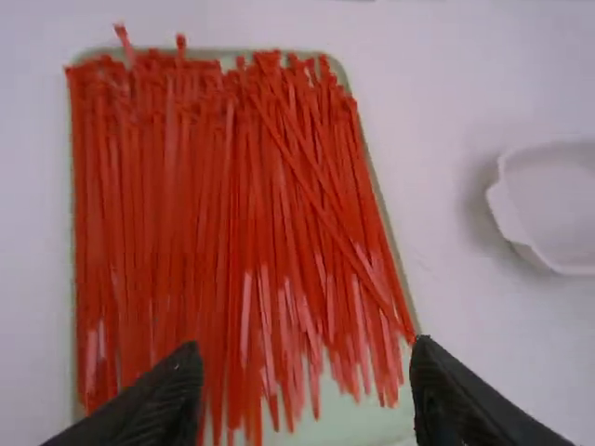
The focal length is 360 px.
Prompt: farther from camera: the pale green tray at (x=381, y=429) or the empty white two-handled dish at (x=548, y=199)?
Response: For the pale green tray at (x=381, y=429) versus the empty white two-handled dish at (x=548, y=199), the deeper object is the empty white two-handled dish.

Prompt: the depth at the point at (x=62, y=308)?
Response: As far as I can tell, the point at (x=62, y=308) is 256 millimeters from the camera.

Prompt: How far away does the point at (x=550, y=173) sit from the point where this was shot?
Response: In this image, the depth of the point at (x=550, y=173) is roughly 417 millimeters.

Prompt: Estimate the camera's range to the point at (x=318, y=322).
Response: As far as I can tell, the point at (x=318, y=322) is 292 millimeters from the camera.

